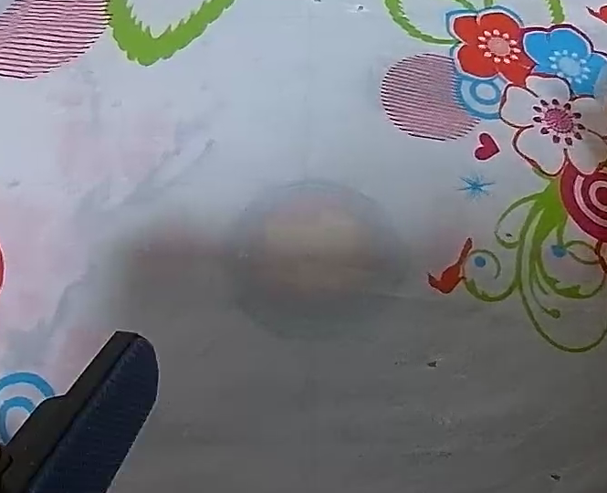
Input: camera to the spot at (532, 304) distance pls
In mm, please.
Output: 143
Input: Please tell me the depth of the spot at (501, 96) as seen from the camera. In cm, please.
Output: 17.6
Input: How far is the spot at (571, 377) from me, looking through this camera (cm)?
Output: 13.3
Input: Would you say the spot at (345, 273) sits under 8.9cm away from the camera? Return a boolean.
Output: False
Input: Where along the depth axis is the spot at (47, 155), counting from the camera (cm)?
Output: 17.0
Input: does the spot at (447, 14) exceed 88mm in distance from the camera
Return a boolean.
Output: True
